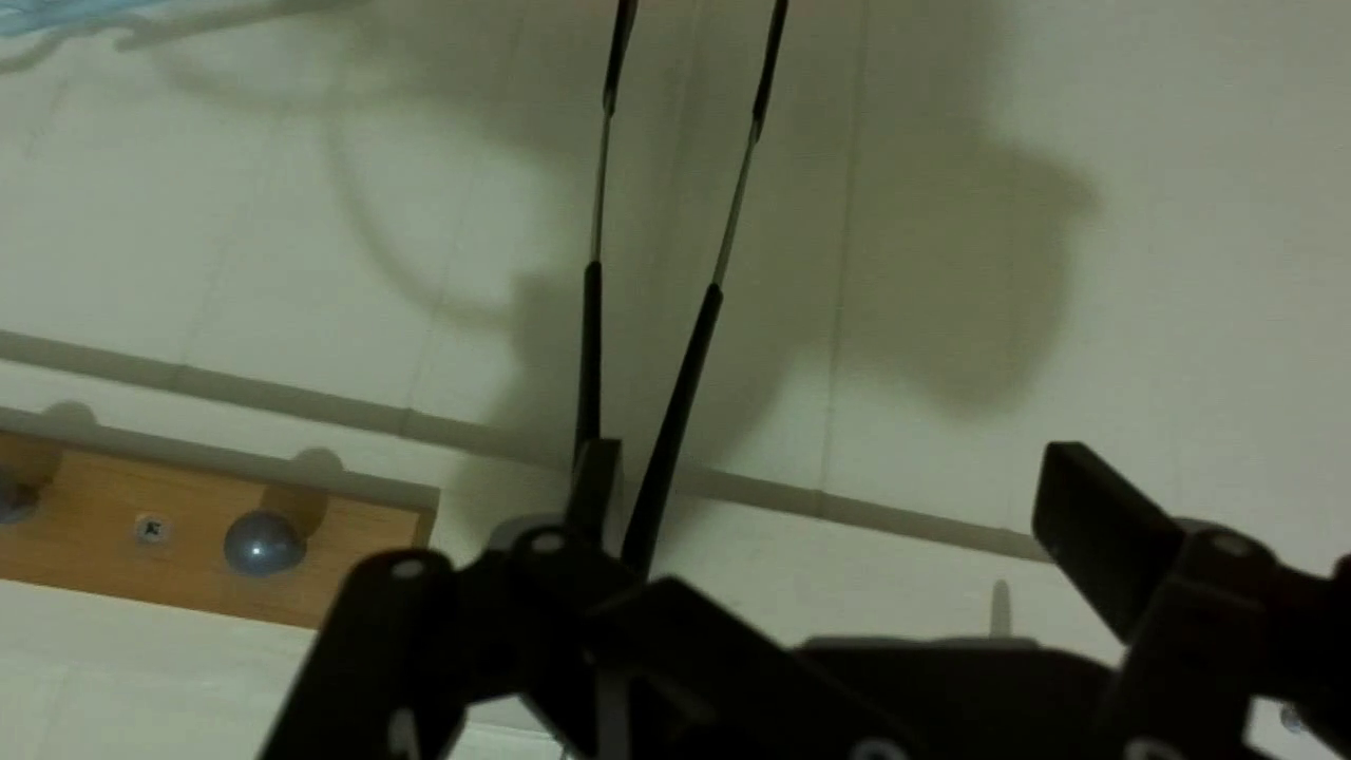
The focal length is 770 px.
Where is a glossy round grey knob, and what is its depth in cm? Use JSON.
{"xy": [265, 545], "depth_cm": 21.7}
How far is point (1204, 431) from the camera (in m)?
0.362
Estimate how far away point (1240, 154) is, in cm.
41.8
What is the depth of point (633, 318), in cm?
33.0
